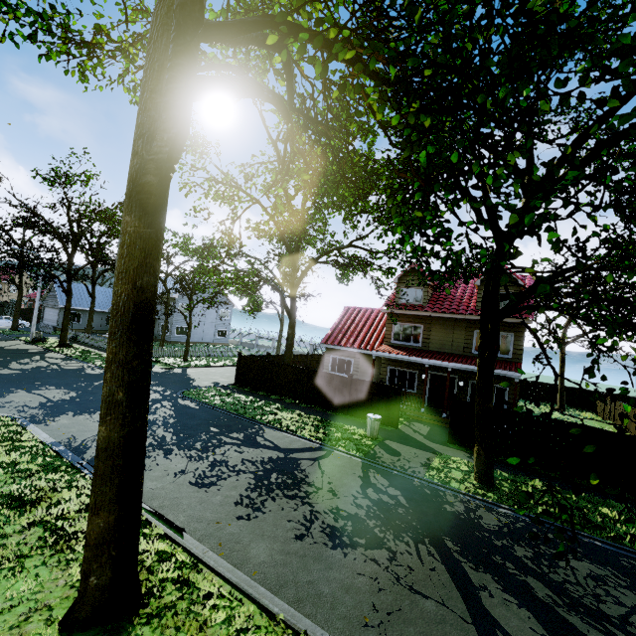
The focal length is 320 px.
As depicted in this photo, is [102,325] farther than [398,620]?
Yes

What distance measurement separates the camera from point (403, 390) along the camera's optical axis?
68.2ft

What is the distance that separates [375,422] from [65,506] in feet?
35.0

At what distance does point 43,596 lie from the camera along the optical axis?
484 cm

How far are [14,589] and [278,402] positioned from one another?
45.4ft

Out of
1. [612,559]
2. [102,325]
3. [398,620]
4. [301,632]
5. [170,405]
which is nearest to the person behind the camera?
[301,632]

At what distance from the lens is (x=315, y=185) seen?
610 inches

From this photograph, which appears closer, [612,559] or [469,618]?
[469,618]

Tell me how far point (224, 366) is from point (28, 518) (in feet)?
79.1

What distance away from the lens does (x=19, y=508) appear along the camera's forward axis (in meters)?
6.78

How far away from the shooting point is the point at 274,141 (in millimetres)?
16891

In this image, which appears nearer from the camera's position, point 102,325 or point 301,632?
point 301,632

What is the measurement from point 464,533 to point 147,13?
50.9 feet

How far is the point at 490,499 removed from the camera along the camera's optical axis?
997 centimetres

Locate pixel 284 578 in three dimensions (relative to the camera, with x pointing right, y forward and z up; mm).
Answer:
(-615, 5871, -4816)

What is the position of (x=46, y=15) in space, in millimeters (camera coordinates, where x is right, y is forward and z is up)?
(-5769, 6750, 6423)

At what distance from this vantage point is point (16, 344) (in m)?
28.4

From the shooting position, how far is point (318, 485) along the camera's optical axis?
948 centimetres

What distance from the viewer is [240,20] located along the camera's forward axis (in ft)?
14.0

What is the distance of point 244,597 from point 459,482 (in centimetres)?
823

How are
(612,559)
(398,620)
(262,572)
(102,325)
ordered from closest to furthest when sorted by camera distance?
1. (398,620)
2. (262,572)
3. (612,559)
4. (102,325)

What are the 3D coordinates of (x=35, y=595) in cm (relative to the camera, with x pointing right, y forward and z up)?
(-429, 482, -421)

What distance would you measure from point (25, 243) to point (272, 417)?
40.1 m
